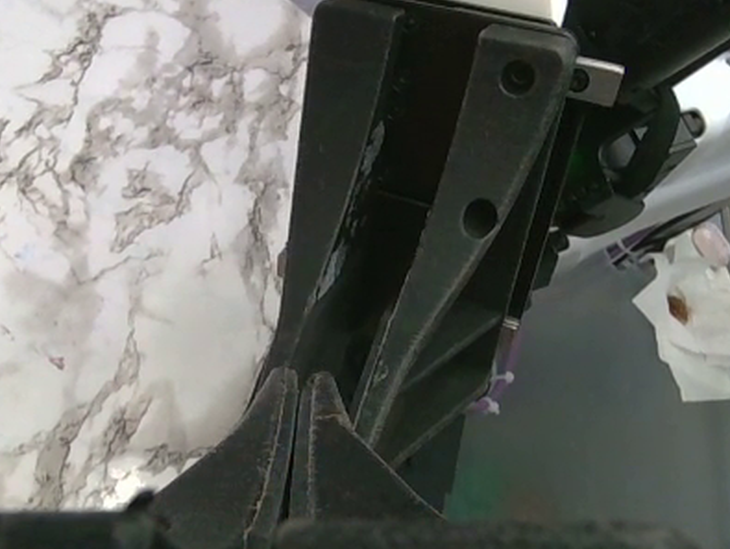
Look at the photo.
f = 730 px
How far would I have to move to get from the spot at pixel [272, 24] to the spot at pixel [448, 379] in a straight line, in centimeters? 49.1
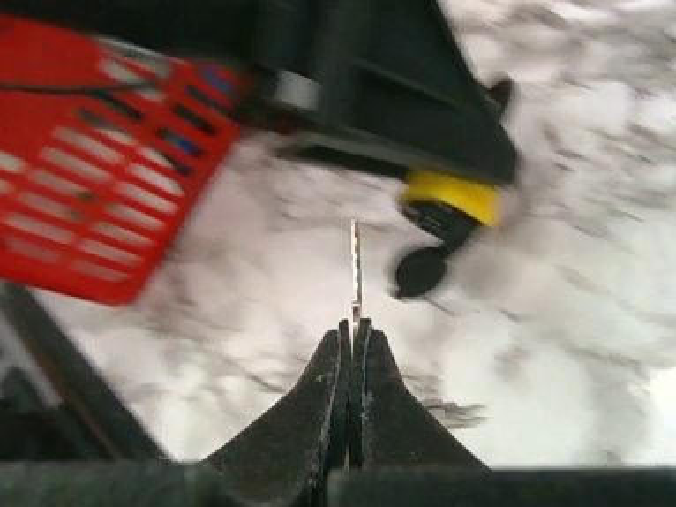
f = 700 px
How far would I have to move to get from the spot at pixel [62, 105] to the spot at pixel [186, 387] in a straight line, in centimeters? 17.9
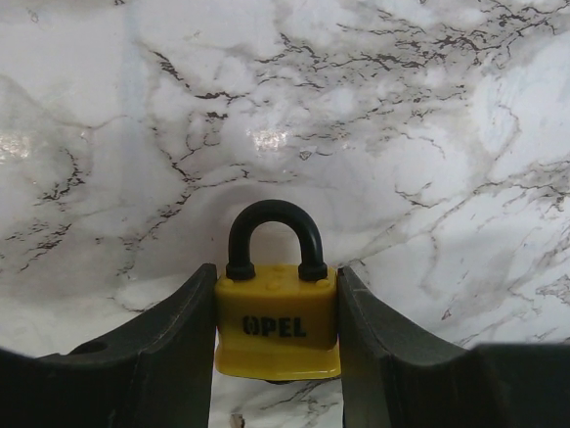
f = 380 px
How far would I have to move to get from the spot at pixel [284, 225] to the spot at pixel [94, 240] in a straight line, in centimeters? 7.2
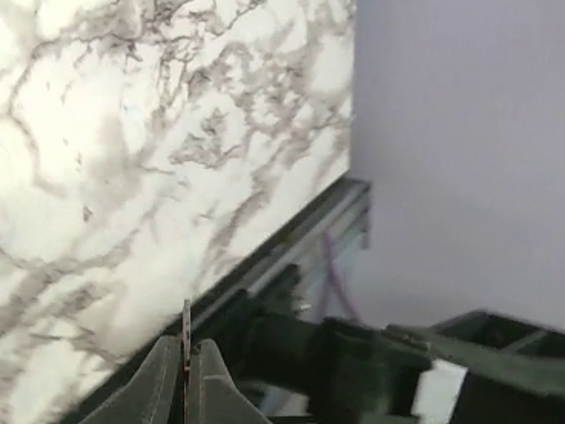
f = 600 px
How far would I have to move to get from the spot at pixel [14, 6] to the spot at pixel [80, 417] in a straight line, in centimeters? 22.7
